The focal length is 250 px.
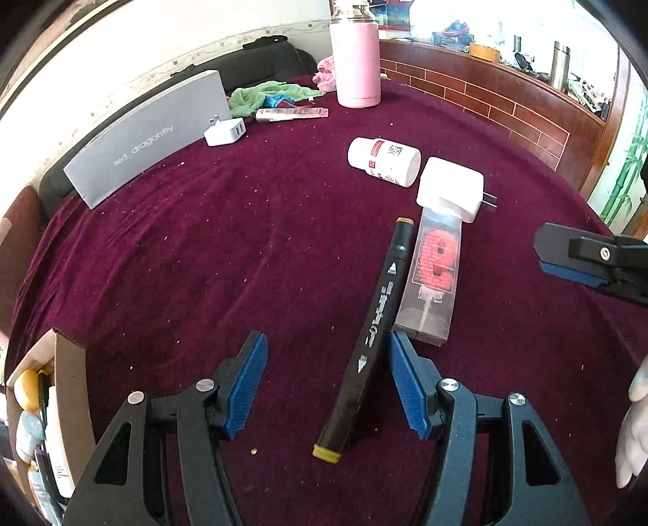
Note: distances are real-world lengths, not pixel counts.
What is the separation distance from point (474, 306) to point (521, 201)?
13.7 cm

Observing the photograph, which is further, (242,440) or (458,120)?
(458,120)

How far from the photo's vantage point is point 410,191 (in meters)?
0.183

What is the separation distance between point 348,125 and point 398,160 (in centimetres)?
14.2

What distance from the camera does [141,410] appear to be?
55 millimetres

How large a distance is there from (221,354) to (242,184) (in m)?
0.158

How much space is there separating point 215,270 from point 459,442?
16.5cm

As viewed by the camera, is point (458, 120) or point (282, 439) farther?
point (458, 120)

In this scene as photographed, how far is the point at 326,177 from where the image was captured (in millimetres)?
203

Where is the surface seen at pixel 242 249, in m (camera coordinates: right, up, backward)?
(-0.058, 0.017, -0.167)

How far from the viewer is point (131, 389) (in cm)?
11.3

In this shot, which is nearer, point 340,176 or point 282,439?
point 282,439

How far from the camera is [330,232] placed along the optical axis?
0.545ft

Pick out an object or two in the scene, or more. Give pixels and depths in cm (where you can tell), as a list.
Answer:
- white pill bottle [383, 160]: 17.1 cm
- pink flask [355, 61]: 23.7 cm
- white charger [450, 190]: 15.0 cm
- cardboard box [71, 380]

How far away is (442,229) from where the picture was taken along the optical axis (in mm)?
141

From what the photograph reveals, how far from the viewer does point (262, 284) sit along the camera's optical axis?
0.149m

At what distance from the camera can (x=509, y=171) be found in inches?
7.67

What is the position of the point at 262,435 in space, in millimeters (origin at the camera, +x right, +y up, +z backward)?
(-30, -79, -99)
